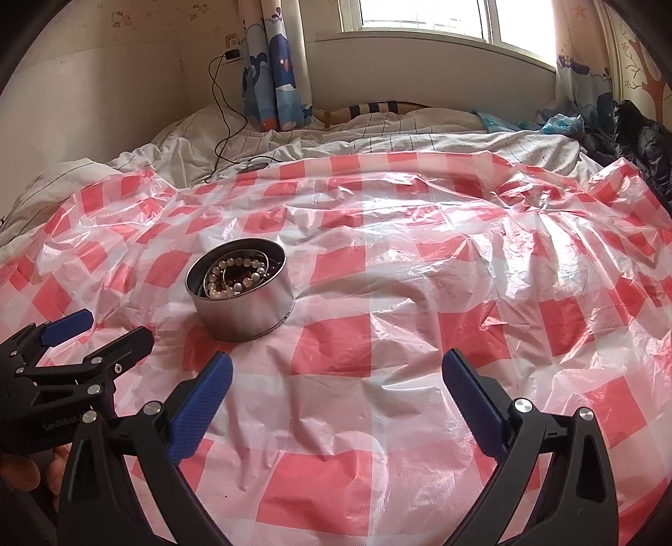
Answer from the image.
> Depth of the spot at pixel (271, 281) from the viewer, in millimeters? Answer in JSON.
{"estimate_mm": 201}
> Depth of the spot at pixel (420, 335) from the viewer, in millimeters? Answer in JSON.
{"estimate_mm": 186}
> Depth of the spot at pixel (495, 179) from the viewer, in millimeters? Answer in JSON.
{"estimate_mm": 416}
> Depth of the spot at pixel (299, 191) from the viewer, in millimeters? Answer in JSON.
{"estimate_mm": 418}
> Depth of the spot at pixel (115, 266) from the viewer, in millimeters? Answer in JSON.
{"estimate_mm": 308}
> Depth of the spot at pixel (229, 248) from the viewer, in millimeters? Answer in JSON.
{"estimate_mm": 255}
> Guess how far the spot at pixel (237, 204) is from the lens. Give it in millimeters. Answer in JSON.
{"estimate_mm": 410}
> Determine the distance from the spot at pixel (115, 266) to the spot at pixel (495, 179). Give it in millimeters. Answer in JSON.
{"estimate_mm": 711}
